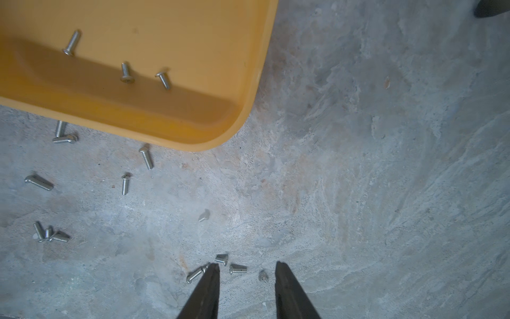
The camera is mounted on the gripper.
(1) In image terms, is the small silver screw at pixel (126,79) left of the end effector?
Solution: yep
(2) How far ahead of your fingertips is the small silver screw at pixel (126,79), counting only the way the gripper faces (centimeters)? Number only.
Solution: 13.5
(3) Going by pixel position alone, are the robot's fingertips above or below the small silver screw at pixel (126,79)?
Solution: below
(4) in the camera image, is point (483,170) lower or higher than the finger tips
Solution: higher
